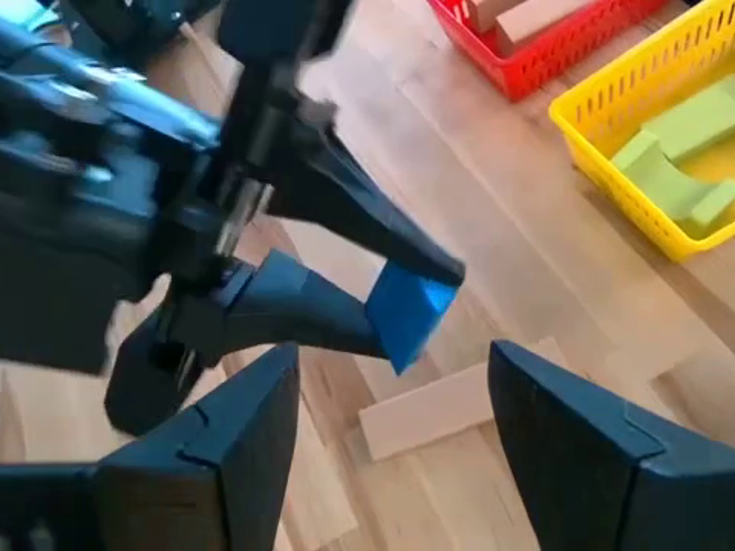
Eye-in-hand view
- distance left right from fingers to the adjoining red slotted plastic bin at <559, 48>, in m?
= right by 0.129
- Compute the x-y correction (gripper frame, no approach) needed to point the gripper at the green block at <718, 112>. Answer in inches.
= right by 8.0; up by 1.8
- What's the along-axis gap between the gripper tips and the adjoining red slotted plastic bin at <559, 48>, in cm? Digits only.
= 26.8
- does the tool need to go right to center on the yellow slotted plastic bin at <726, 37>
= Yes
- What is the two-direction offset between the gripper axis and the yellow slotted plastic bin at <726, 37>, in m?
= right by 0.213; up by 0.087
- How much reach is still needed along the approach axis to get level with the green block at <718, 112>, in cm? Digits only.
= 20.4
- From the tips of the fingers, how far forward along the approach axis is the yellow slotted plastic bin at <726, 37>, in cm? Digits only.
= 22.9
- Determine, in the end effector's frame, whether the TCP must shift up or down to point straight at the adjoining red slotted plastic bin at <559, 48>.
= up
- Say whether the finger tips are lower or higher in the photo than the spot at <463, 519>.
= Higher
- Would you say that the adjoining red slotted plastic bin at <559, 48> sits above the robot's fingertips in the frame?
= Yes
